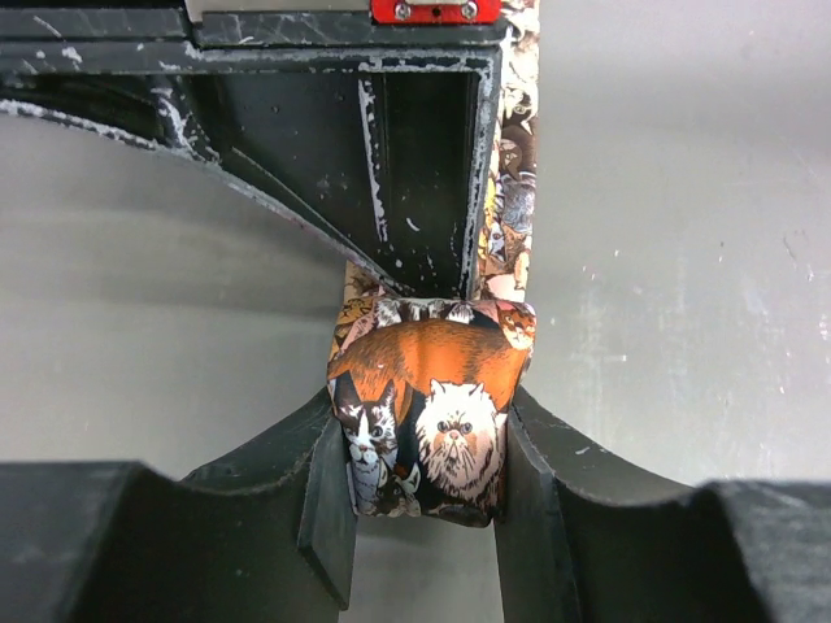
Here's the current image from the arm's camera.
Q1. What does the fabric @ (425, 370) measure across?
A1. I'd say 3.6 cm.

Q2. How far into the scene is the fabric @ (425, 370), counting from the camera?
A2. Roughly 10.2 cm.

